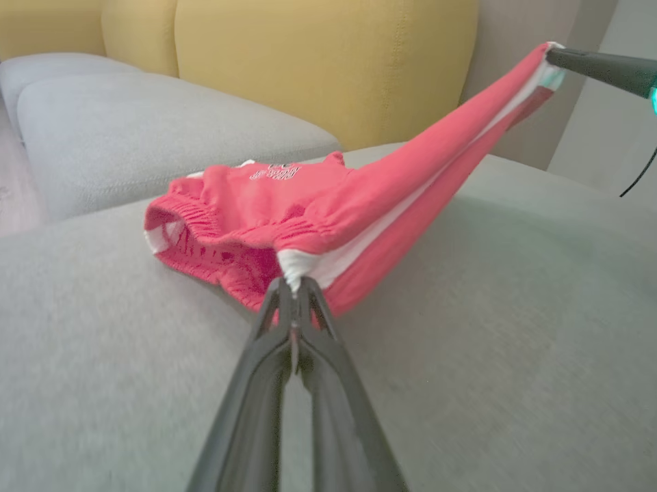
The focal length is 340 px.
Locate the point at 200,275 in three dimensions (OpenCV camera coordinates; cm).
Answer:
(-8.4, 1.9, 21.1)

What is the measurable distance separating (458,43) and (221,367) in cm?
85.6

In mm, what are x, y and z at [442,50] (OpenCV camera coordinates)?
(237, -412, 739)

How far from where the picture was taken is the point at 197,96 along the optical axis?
2.828 ft

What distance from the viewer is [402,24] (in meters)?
0.67

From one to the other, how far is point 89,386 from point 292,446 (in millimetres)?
102

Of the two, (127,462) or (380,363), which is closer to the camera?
(127,462)

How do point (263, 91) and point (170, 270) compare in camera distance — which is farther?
point (263, 91)

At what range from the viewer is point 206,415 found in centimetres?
14.4

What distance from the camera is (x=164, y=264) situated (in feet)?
0.75

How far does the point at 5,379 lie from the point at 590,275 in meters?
0.41

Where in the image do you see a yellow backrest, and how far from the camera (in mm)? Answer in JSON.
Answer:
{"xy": [320, 62], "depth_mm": 797}

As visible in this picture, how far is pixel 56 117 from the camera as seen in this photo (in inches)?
26.33

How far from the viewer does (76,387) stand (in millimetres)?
145

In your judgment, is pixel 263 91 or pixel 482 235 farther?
pixel 263 91

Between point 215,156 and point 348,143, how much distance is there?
0.35 m

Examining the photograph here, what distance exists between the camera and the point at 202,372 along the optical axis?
16.2 cm

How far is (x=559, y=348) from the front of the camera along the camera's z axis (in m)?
0.22
